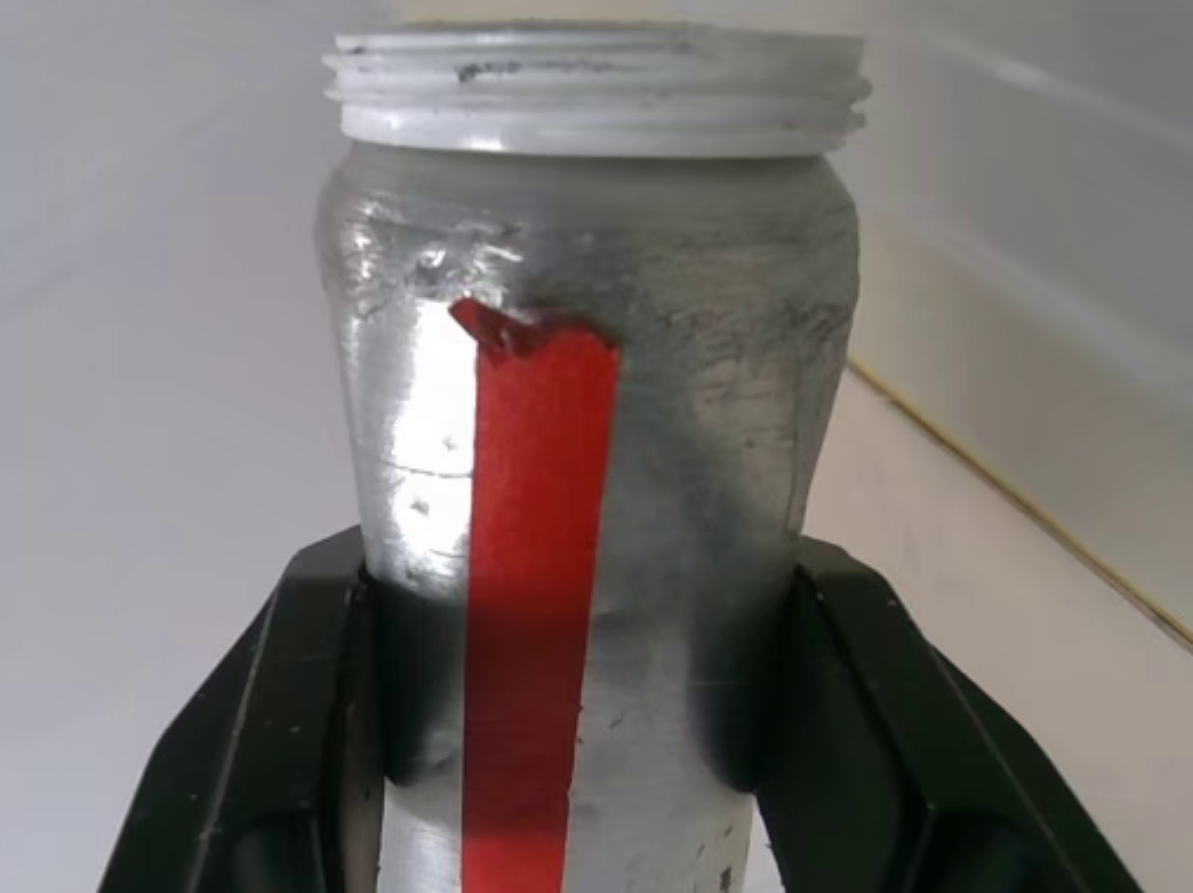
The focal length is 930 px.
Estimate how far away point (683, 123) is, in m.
0.06
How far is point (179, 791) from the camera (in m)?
0.06
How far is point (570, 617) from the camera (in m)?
0.07
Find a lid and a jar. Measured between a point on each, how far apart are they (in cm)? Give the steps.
Lid: pixel (636, 90), depth ≈ 5.9 cm
Jar: pixel (589, 226), depth ≈ 6.0 cm
Difference in the image plane ≈ 0.9 cm
Depth difference = 6.0 - 5.9 = 0.1 cm
Straight-line distance = sqrt(difference in the image plane^2 + depth difference^2) = sqrt(0.9^2 + 0.1^2) = 0.9 cm
